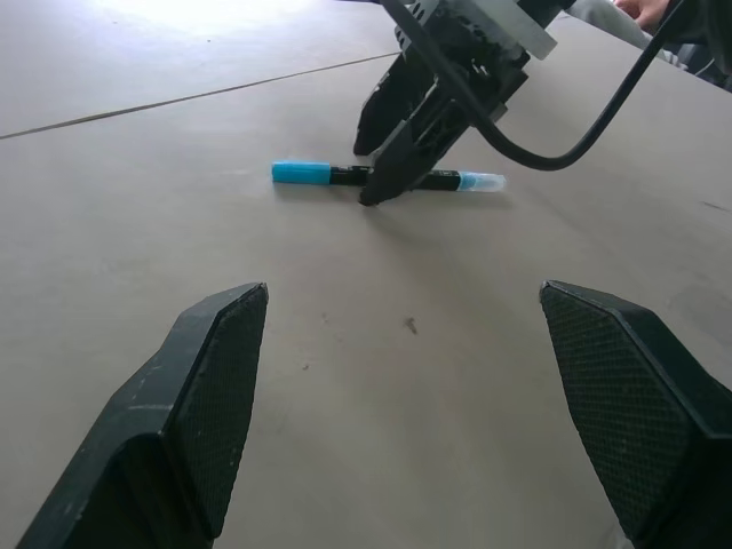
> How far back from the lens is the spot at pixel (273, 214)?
approximately 23.6 cm
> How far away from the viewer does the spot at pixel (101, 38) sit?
approximately 31.7 cm
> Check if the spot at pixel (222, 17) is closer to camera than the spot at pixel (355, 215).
no
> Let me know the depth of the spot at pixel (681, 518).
approximately 6.2 cm
